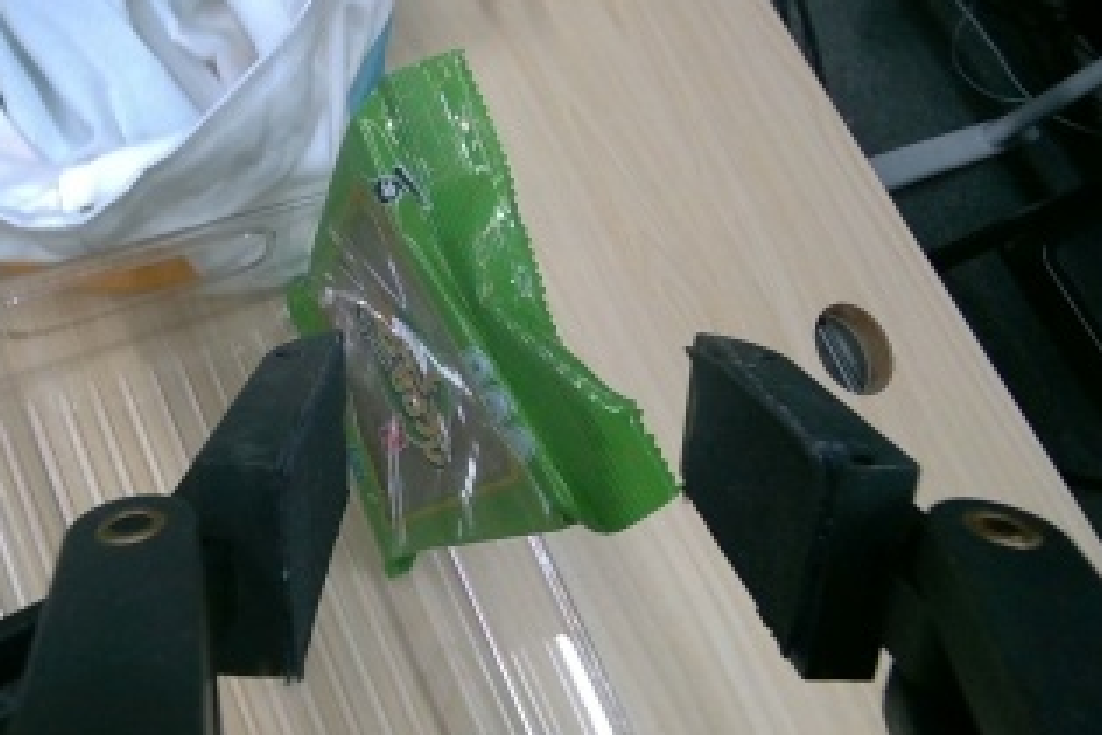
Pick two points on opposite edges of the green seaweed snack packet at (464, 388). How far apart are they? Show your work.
Actual size ≈ 10.4 cm
Edge pixels: (343, 145), (535, 530)
Apparent size = sqrt((535 - 343)^2 + (530 - 145)^2) = 430 px
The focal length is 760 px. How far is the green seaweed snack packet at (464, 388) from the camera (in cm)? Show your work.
Distance = focal length * actual size / apparent size = 760 * 10.4 / 430 = 18.4 cm
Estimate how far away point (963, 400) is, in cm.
39.8
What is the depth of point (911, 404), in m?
0.386
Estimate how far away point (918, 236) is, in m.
1.298
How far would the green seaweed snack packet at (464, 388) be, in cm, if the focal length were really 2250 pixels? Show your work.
Distance = focal length * actual size / apparent size = 2250 * 10.4 / 430 = 54.4 cm
